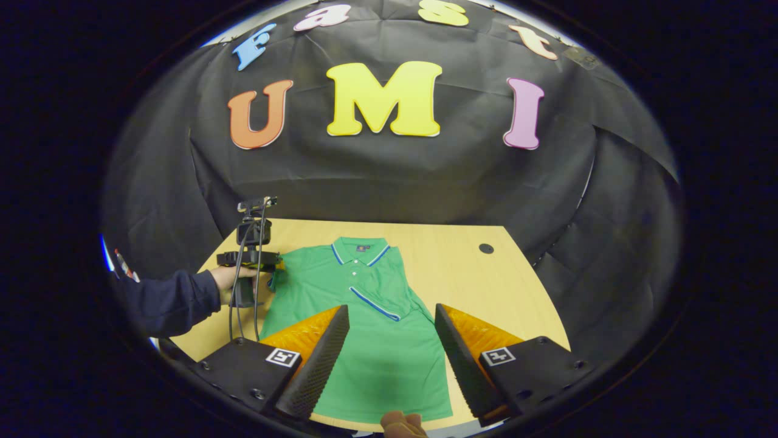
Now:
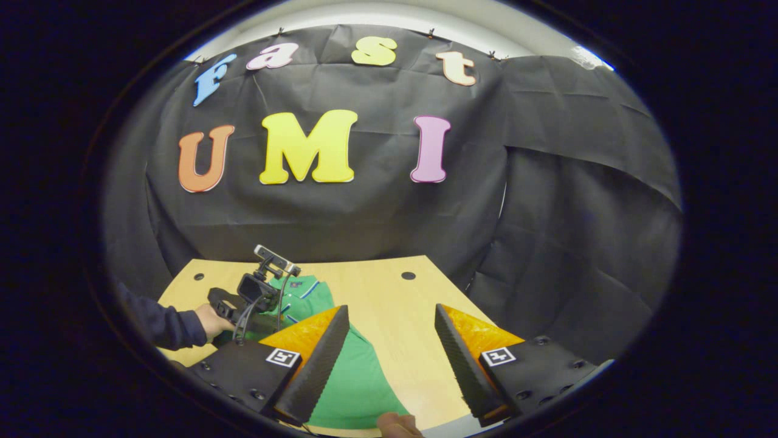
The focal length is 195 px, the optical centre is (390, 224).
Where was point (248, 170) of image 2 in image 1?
[312, 122]
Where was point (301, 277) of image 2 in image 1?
[370, 239]
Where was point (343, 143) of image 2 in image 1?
[427, 94]
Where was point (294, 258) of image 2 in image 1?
[363, 216]
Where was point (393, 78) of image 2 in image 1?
[472, 39]
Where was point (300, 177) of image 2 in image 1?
[376, 129]
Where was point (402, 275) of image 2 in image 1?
[480, 247]
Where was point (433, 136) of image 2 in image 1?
[527, 100]
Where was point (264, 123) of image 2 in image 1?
[329, 74]
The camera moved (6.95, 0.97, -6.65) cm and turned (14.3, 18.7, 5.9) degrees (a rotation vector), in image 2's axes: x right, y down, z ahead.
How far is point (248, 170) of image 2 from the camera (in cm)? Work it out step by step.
Match in image 1: (312, 122)
Lens distortion: too large to triangulate
Depth ≈ 55.2 cm
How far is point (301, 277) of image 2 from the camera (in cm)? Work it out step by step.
Match in image 1: (370, 239)
Lens distortion: too large to triangulate
Depth ≈ 62.6 cm
